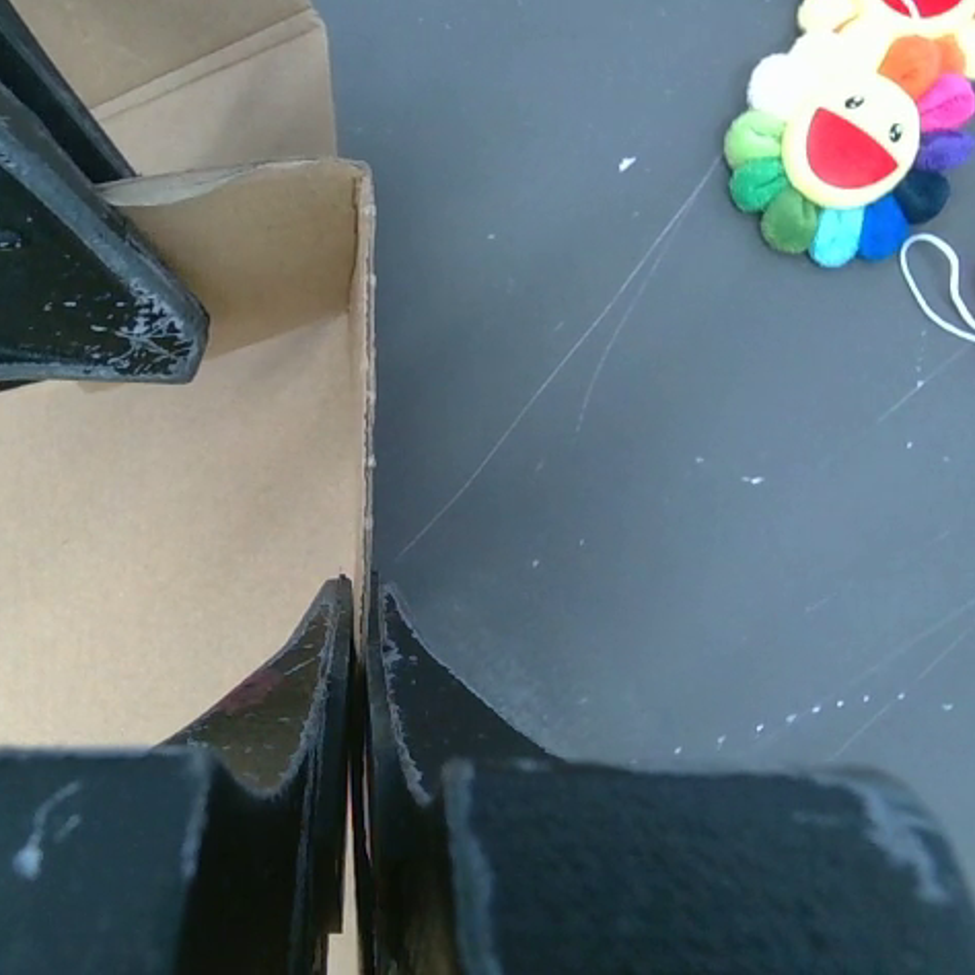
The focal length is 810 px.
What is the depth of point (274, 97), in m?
0.191
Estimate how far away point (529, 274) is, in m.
0.265
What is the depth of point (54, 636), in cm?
22.4
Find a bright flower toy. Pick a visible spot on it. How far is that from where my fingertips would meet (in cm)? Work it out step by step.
Where the fingertips would meet: at (362, 597), depth ≈ 14.9 cm
Bright flower toy: at (846, 142), depth ≈ 24.8 cm
Ahead = object depth - fingertip depth = 24.8 - 14.9 = 9.9 cm
Right of the fingertips ≈ 14.8 cm
Down from the fingertips ≈ -12.8 cm
Straight-line distance = √(ahead² + right² + down²) = √(9.9² + 14.8² + (-12.8)²) = 21.9 cm
